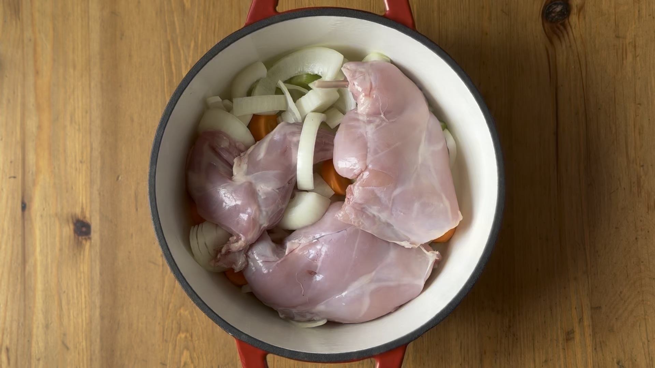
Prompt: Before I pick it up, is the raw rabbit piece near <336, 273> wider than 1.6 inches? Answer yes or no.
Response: yes

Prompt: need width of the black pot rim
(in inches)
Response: 9.8 inches, roughly.

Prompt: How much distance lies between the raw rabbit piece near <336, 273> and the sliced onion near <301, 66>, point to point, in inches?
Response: It comes to 7.0 inches.

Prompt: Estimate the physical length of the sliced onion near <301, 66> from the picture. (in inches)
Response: It measures roughly 3.2 inches.

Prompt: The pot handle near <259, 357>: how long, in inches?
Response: It's 4.7 inches long.

